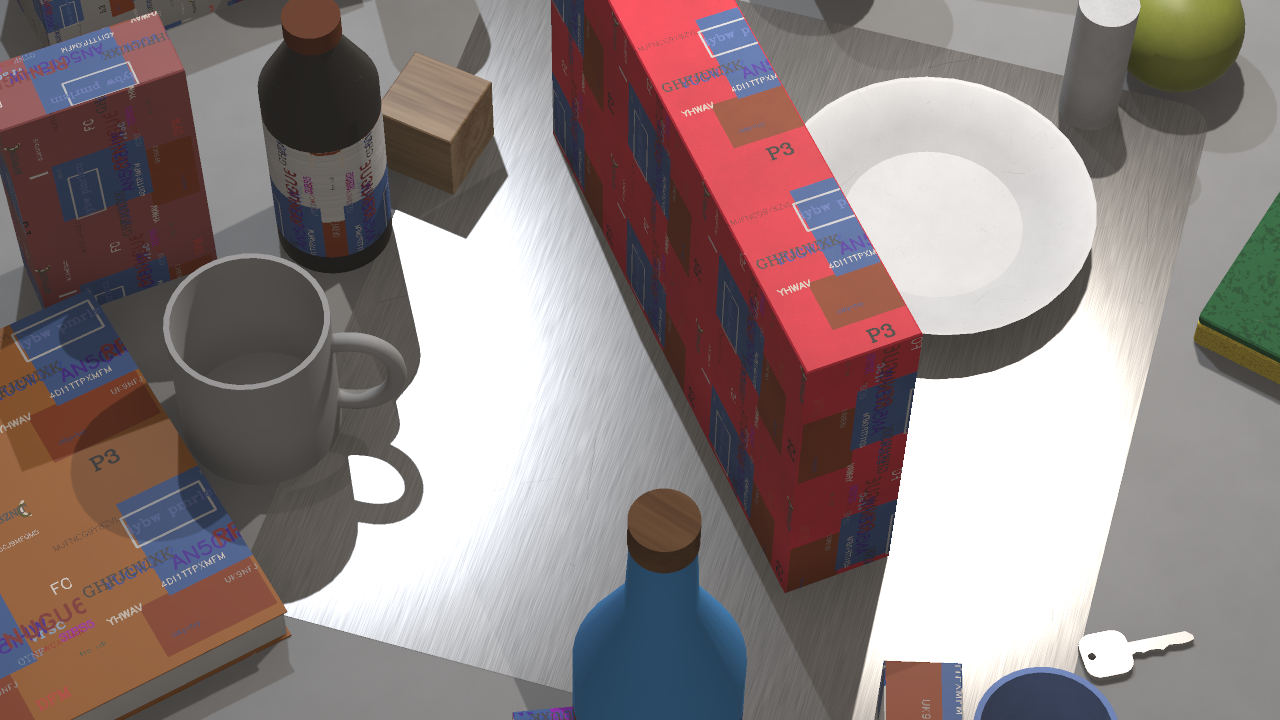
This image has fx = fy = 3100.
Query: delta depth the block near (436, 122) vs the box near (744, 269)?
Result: 0.8 ft.
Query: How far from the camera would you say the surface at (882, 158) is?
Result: 5.7 ft.
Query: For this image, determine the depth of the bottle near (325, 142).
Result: 5.2 ft.
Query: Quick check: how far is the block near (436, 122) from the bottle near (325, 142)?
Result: 0.4 ft.
